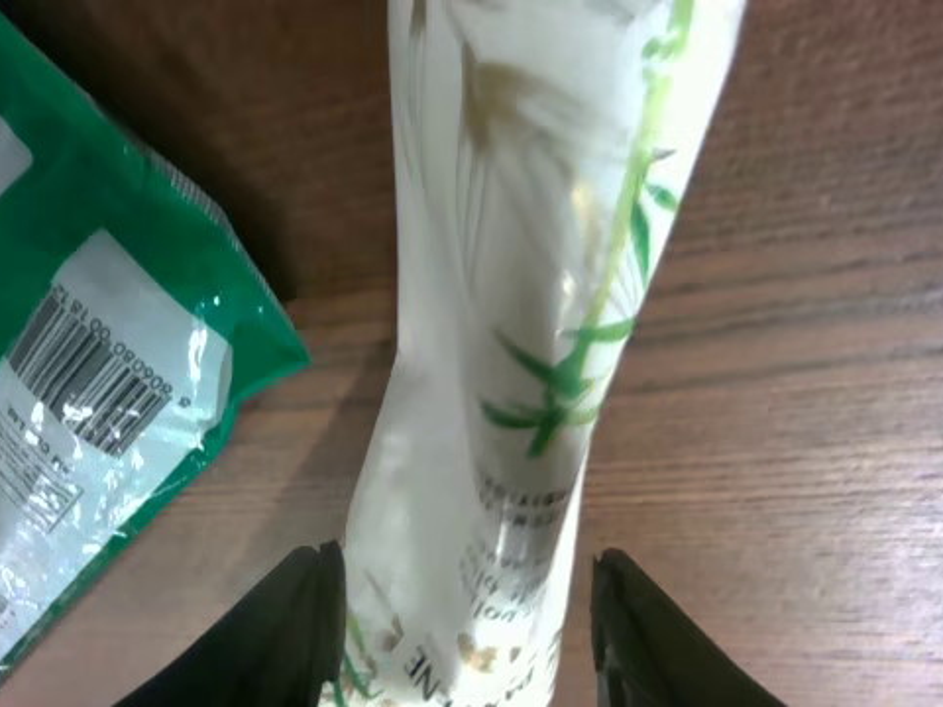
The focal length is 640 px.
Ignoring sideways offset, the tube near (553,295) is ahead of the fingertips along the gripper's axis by 8 millimeters.
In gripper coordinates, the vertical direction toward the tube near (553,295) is up.
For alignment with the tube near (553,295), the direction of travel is right.
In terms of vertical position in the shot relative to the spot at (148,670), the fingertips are further up.
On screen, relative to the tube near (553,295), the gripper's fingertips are lower.
